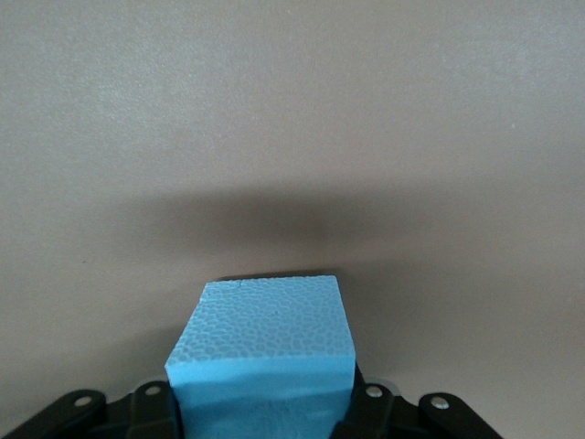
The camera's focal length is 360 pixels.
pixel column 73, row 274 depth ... 16.7 centimetres.
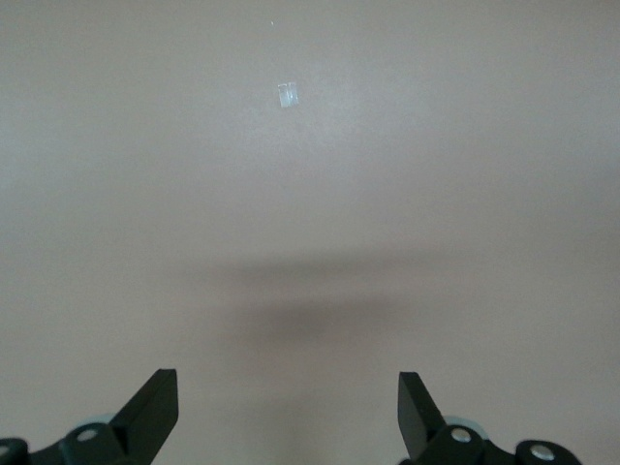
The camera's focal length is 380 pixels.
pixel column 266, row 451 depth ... 61.4 centimetres.
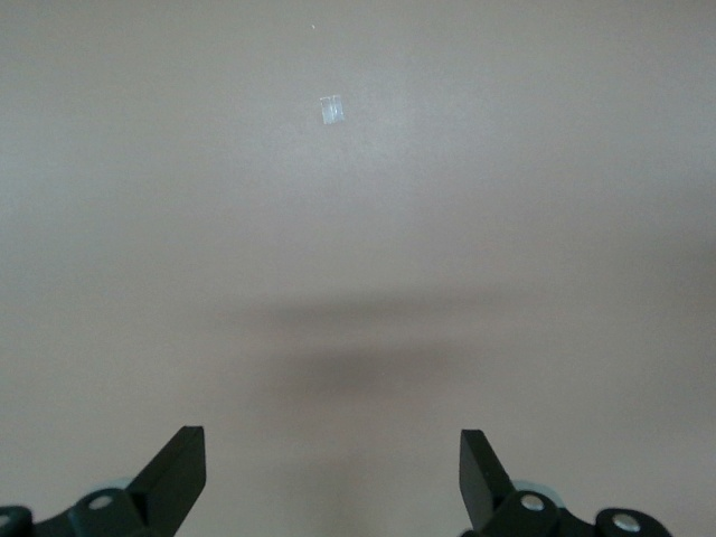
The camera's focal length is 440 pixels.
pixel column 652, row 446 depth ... 57.5 centimetres.
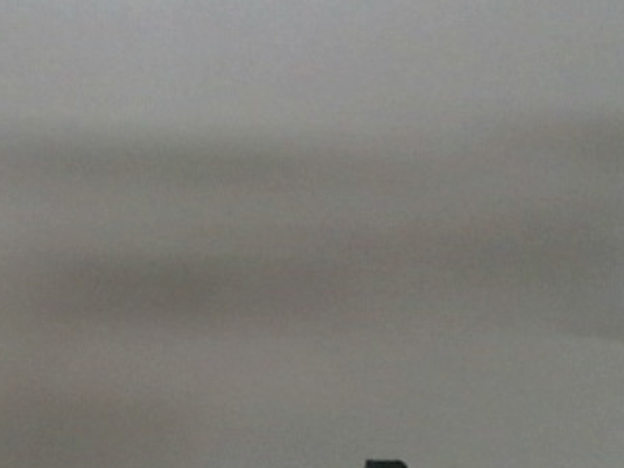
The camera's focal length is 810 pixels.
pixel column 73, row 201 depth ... 53.7 centimetres.
